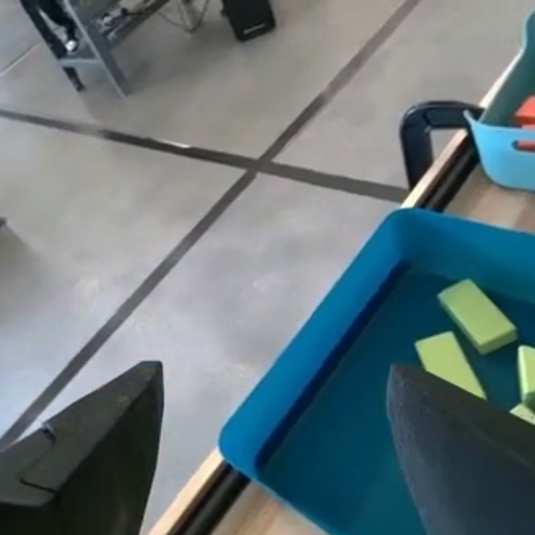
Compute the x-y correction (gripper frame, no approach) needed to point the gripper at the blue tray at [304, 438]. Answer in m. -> 0.042 meters right, 0.190 meters down.
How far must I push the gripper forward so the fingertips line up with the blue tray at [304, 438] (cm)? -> 25.5 centimeters.
